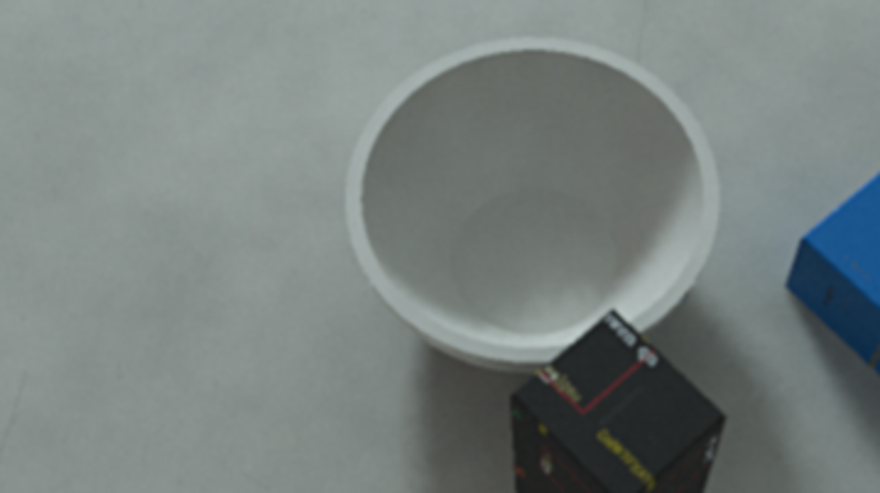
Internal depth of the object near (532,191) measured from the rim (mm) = 40
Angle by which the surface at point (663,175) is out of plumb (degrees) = 28
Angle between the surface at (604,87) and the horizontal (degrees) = 75
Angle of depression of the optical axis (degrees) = 61
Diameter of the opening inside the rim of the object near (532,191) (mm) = 95
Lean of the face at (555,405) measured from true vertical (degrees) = 90
